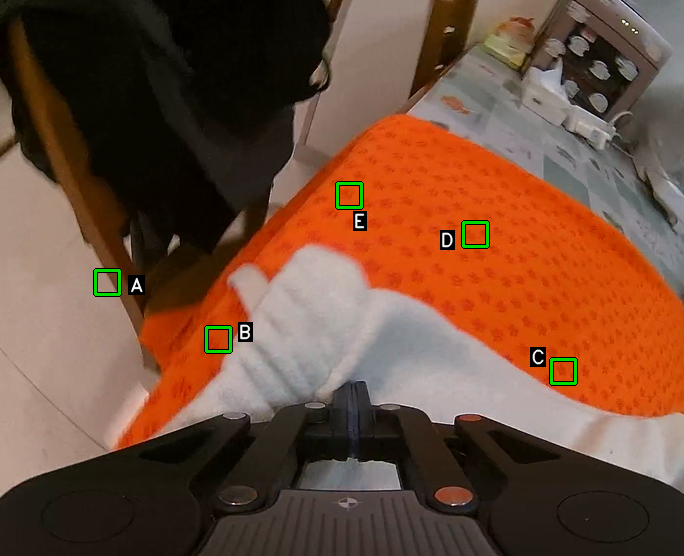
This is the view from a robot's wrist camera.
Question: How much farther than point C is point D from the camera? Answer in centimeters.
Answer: 5.2 cm

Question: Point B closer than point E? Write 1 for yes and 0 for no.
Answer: 1

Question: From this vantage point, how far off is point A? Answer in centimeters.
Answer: 94.5 cm

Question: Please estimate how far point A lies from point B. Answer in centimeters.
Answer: 98.1 cm

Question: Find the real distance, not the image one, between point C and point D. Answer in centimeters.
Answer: 14.3 cm

